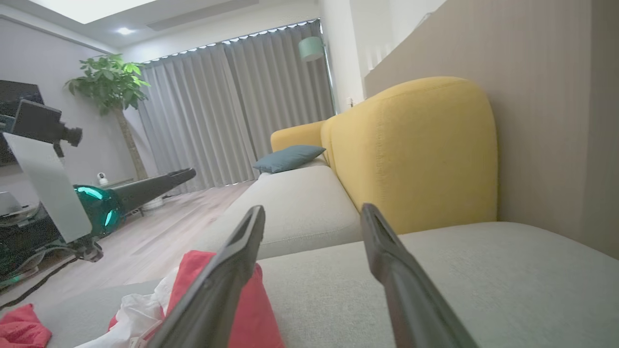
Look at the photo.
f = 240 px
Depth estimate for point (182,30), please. about 3.37 m
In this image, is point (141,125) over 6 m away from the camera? no
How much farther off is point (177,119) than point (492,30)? about 3.19 m
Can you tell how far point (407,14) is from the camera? about 1.41 m
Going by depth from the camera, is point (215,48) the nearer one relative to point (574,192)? no
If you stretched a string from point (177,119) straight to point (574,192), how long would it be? about 4.33 m
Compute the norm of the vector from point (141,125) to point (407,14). about 3.90 m
